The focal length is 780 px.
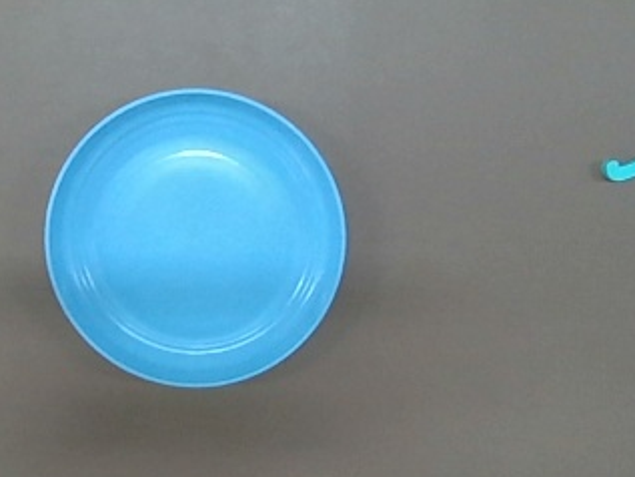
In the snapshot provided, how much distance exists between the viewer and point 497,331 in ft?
1.875

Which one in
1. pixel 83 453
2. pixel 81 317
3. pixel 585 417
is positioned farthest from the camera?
pixel 585 417

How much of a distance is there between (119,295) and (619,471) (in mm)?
393

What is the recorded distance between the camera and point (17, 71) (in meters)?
0.498

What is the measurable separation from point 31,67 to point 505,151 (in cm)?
32.0

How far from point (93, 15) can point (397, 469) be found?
0.384 meters

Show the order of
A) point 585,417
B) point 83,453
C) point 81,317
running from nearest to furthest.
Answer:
point 81,317, point 83,453, point 585,417

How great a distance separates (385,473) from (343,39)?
0.309 meters

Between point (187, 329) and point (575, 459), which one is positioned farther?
point (575, 459)

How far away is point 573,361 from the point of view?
0.583 m

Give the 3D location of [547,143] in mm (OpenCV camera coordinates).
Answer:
(151, -61, 555)

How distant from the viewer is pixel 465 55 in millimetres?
539

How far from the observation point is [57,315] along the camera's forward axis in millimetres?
525

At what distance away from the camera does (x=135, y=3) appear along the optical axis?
0.503m

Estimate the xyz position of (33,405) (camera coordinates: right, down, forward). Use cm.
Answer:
(-20.5, 12.0, 53.1)

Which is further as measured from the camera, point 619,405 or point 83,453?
point 619,405

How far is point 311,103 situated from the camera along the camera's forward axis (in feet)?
1.735

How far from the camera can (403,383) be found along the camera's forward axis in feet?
1.862

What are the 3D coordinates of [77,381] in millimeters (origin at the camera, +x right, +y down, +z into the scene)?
(-172, 102, 533)

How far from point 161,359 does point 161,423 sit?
5.6 centimetres

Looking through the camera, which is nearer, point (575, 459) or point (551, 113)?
point (551, 113)

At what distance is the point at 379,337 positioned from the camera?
1.837ft

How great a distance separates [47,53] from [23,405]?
0.246m
